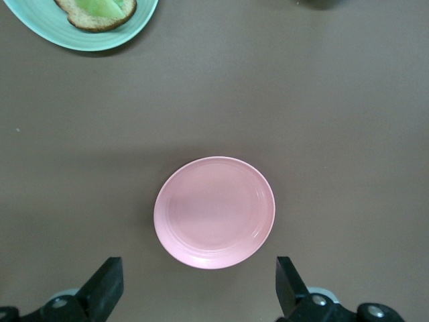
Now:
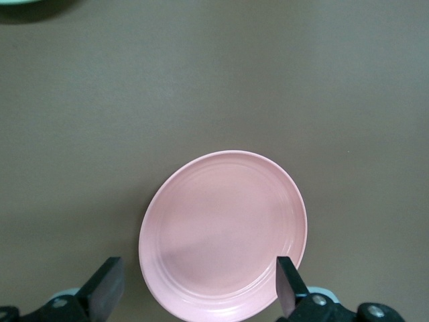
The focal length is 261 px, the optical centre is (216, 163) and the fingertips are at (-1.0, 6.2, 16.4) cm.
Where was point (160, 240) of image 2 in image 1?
[169, 206]
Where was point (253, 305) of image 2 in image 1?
[224, 261]
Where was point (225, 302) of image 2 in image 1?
[206, 255]
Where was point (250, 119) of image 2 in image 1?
[246, 133]
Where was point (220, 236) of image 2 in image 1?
[211, 211]
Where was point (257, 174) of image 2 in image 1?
[244, 175]
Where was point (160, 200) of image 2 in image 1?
[174, 179]
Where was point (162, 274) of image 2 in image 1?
[167, 227]
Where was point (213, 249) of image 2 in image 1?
[205, 219]
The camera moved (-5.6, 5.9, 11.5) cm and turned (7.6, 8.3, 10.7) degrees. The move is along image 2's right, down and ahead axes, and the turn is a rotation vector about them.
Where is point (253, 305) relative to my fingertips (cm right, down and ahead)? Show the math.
In image 1: (224, 261)
Lens distortion: small
With the camera's turn undone = (224, 261) rotated by (-7.6, -8.3, -10.7) degrees = (208, 303)
Disparity in x = 208 - 253 = -45 px
Pixels from centre = 208 - 216 = -8 px
Depth = (focal length * move right - pixels from centre * move ahead) / disparity = (261 * (-5.6) - (-8) * 11.5) / (-45) = (-1461.6 - (-92)) / (-45) = -1369.6 / (-45) = 30.4 cm
Right of the camera: about 4.3 cm
Down from the camera: about 16.7 cm
Offset = (right, down, depth) - fingertips = (4.3, 16.7, 30.4) - (-1.0, 6.2, 16.4) = (5.3, 10.5, 14.0) cm
Would the fingertips close on that exact spot? no
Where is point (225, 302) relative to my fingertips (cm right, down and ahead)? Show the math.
In image 1: (206, 255)
Lens distortion: small
With the camera's turn undone = (206, 255) rotated by (-7.6, -8.3, -10.7) degrees = (188, 301)
Disparity in x = 188 - 225 = -37 px
Pixels from centre = 188 - 216 = -28 px
Depth = (focal length * move right - pixels from centre * move ahead) / disparity = (261 * (-5.6) - (-28) * 11.5) / (-37) = (-1461.6 - (-322)) / (-37) = -1139.6 / (-37) = 30.8 cm
Right of the camera = (x - centre x) * depth / focal length = (225 - 216) * 30.8 / 261 = 1.1 cm
Down from the camera = (y - centre y) * depth / focal length = (302 - 163) * 30.8 / 261 = 16.4 cm
Offset = (right, down, depth) - fingertips = (1.1, 16.4, 30.8) - (-1.0, 6.2, 16.4) = (2.1, 10.2, 14.4) cm
Would the fingertips close on that exact spot? no
